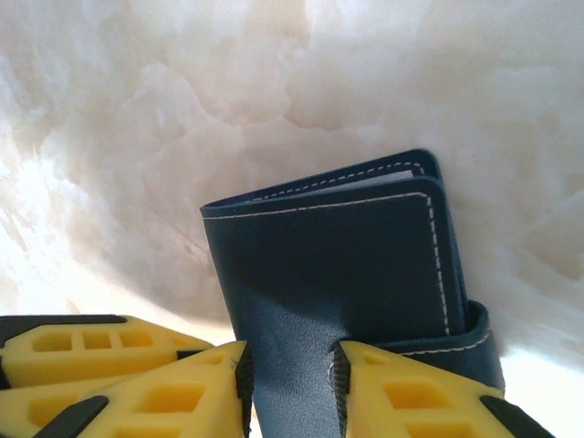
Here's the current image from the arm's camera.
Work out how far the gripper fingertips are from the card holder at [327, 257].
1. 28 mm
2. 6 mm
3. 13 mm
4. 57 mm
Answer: 1. 28 mm
